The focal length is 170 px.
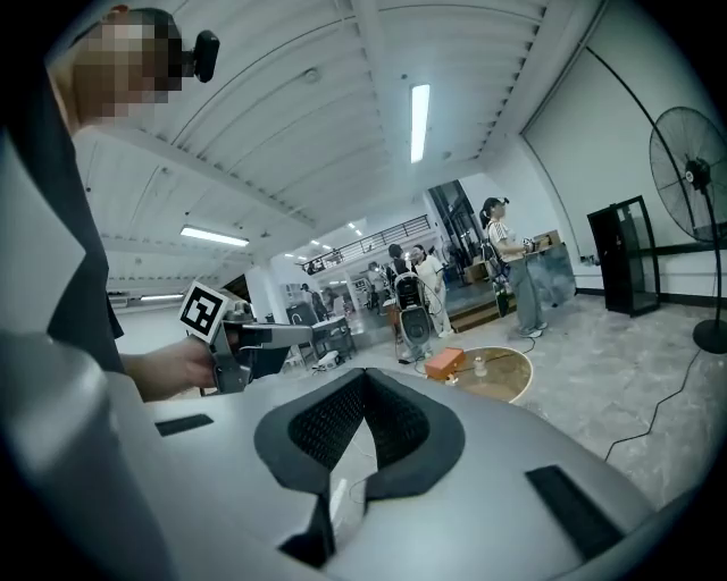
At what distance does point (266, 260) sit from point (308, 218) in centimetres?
163.2

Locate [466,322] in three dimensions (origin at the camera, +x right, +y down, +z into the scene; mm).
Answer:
(1640, 595, 2466)

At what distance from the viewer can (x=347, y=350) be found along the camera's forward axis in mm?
3234

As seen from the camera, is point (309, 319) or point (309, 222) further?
point (309, 319)

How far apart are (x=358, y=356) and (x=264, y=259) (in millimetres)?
3241

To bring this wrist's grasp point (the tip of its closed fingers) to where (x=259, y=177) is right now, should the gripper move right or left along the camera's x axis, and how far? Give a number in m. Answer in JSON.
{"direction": "left", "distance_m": 1.339}

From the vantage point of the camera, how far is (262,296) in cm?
423.6

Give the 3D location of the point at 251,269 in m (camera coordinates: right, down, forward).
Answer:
(-3.081, -0.445, 4.252)

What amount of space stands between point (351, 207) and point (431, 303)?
2429 millimetres

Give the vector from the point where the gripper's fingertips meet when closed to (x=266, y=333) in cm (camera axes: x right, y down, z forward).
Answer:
(-12.7, 1.3, 10.9)

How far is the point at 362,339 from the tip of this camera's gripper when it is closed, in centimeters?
358.9

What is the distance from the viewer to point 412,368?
198.7 cm

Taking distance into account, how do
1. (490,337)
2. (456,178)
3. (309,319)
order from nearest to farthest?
1. (490,337)
2. (456,178)
3. (309,319)

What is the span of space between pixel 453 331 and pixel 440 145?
3042mm

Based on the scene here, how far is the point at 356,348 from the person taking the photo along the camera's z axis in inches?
136.78

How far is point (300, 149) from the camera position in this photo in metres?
1.651

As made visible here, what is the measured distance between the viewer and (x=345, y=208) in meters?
3.360

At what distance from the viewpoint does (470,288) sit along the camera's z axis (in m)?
3.900

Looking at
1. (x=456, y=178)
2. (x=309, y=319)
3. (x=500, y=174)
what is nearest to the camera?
(x=500, y=174)

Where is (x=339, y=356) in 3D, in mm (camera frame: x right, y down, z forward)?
(-459, 1357, 3105)

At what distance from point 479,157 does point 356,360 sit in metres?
4.696

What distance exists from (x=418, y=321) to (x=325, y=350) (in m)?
2.455

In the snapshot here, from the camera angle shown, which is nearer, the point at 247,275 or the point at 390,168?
the point at 390,168

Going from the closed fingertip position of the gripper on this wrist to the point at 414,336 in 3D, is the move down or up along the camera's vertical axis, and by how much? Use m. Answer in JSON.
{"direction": "down", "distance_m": 0.569}

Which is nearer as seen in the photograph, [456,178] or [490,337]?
[490,337]

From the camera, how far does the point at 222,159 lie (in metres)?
1.283

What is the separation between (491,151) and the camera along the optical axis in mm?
2229
